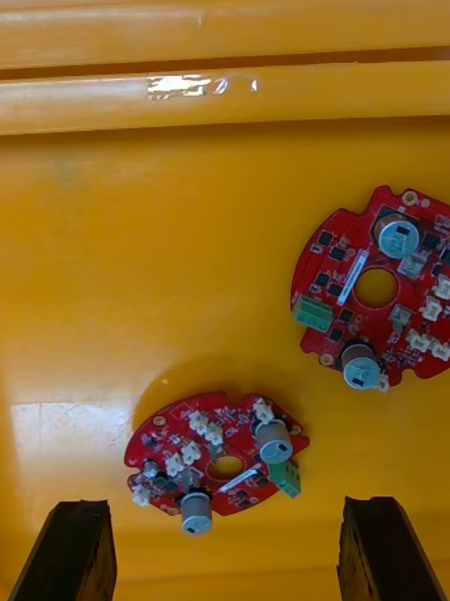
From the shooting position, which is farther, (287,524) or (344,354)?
(287,524)

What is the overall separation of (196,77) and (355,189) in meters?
0.103

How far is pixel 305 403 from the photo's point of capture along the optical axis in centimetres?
26.7

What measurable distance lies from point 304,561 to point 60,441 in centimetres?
16.3

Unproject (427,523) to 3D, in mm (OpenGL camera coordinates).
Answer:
(119, -130, -306)

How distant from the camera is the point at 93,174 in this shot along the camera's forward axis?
215 millimetres

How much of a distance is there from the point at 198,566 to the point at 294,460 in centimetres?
9.7

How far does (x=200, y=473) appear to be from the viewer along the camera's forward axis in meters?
0.270

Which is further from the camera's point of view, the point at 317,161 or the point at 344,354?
the point at 344,354

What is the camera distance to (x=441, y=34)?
0.137m

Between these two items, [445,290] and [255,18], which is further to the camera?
[445,290]

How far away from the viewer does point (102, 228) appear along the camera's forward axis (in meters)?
0.225

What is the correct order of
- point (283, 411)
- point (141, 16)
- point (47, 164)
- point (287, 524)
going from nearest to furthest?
point (141, 16) → point (47, 164) → point (283, 411) → point (287, 524)

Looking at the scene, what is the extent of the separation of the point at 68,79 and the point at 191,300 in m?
0.120

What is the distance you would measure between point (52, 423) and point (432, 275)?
0.200 metres

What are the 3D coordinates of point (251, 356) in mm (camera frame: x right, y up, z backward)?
(13, -27, -254)

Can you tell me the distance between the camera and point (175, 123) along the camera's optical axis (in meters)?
0.146

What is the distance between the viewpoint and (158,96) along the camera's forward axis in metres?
0.142

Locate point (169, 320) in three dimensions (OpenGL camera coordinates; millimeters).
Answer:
(-26, -9, -245)

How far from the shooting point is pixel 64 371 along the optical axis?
0.840 ft

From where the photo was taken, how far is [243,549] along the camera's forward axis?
310 mm

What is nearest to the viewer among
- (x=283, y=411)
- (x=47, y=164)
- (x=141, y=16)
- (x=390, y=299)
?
(x=141, y=16)

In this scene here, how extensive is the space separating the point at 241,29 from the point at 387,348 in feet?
0.522
